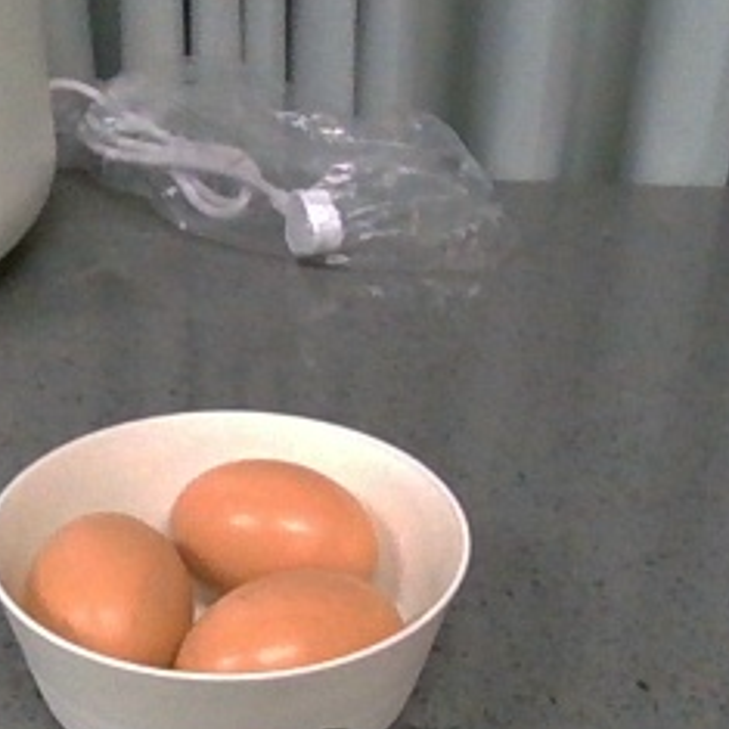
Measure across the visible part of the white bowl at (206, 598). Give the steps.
Physical size ≈ 11.4 cm
Opposite edges: (34, 679), (445, 488)
Size in pixels = √((445 − 34)² + (679 − 488)²) = 453 px
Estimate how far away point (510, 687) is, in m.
0.322
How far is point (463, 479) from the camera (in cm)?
41.4
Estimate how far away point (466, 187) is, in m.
0.583
